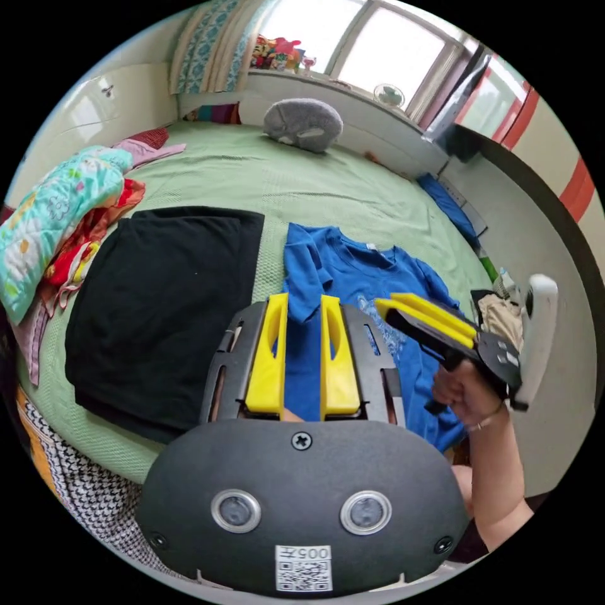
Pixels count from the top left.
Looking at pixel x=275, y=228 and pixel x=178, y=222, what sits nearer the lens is pixel x=178, y=222.
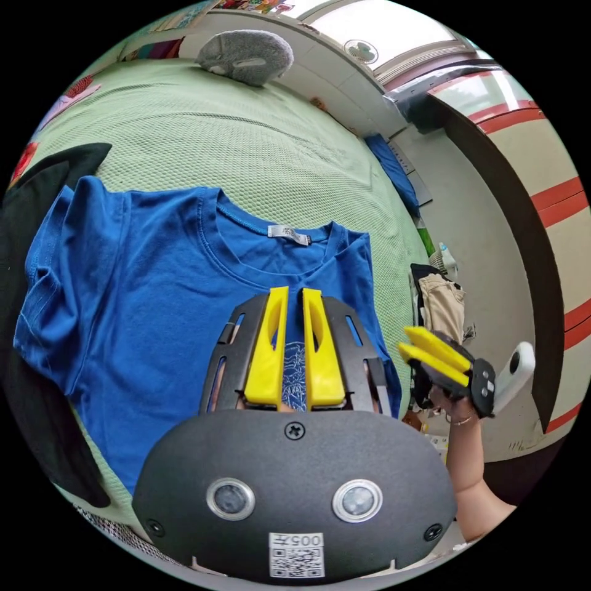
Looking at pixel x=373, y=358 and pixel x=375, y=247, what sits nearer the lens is pixel x=373, y=358.
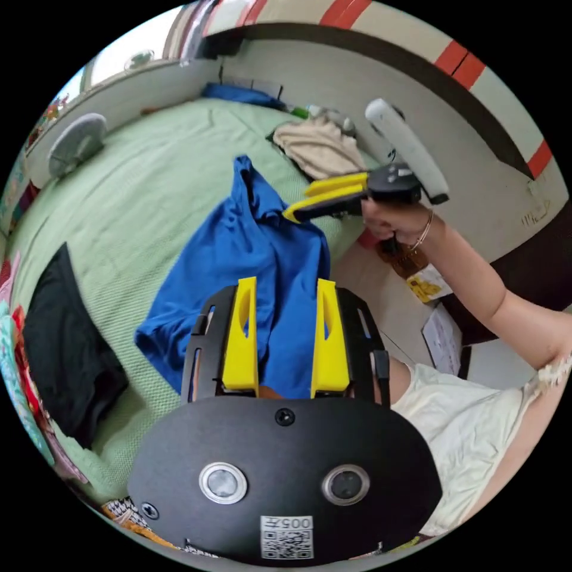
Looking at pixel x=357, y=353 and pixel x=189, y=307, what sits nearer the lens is pixel x=357, y=353.
